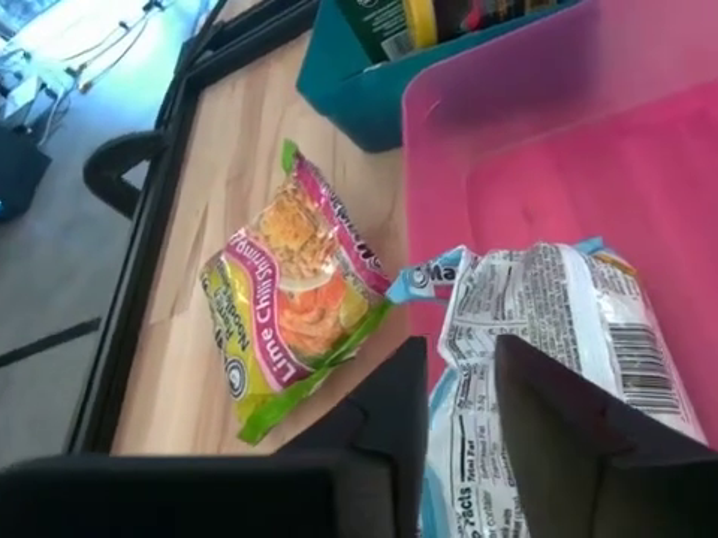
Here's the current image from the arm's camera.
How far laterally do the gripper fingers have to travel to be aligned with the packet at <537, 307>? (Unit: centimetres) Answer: 2.7 cm right
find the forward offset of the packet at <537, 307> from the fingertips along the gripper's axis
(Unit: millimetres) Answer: 49 mm
